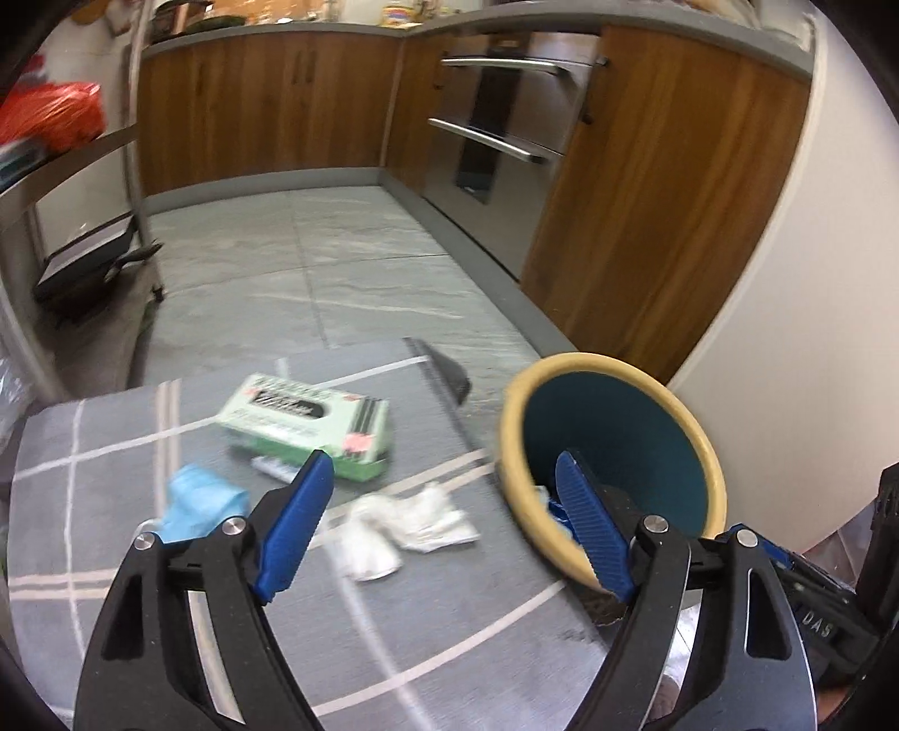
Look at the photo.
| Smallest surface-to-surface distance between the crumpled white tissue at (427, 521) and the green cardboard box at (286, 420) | 1.3 centimeters |
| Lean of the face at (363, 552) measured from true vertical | 75 degrees |
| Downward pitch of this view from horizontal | 44 degrees |
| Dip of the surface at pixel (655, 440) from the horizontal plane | 82 degrees |
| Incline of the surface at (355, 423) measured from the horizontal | 11 degrees |
